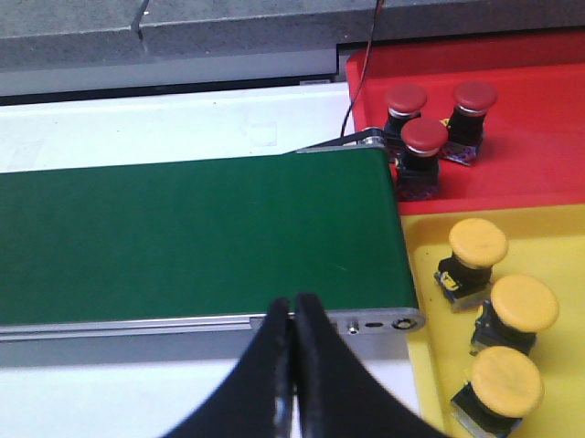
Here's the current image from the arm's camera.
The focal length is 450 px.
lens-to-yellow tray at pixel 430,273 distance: 38.0 centimeters
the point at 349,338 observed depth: 35.4 centimeters
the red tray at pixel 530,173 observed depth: 43.6 centimeters
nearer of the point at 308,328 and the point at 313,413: The point at 313,413
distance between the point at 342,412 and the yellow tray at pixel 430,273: 33.5 centimeters
